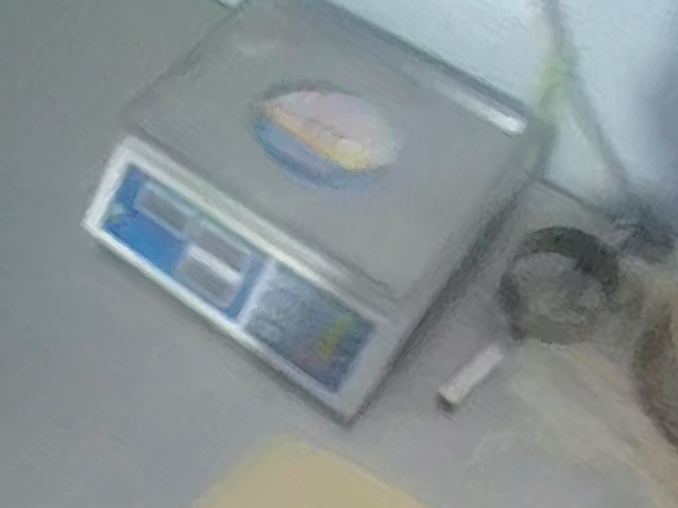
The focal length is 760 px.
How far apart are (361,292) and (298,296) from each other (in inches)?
2.28

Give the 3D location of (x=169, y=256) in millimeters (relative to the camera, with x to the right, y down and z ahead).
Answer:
(-161, 3, 723)

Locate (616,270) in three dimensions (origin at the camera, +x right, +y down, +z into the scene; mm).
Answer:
(265, 16, 725)

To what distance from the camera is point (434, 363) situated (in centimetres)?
72.6

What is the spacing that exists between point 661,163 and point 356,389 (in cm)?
35.4

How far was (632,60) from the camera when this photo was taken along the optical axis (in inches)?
26.52

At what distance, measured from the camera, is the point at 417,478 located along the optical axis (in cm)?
70.5

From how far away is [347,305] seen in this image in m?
0.673

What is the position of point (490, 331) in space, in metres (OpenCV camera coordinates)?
(0.149, 0.076, 0.749)

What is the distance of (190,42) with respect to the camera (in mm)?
749

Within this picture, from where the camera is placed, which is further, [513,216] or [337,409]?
[513,216]

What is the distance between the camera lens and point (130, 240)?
0.754 metres

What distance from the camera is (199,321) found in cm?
72.6

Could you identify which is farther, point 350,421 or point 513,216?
point 513,216

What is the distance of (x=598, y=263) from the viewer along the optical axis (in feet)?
2.392

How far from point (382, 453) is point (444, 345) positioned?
0.390 feet

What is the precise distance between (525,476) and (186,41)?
0.529m

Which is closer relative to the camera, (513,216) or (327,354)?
(327,354)

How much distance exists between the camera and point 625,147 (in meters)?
0.727

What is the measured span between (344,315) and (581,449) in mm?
257

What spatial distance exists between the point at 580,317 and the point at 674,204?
0.453ft
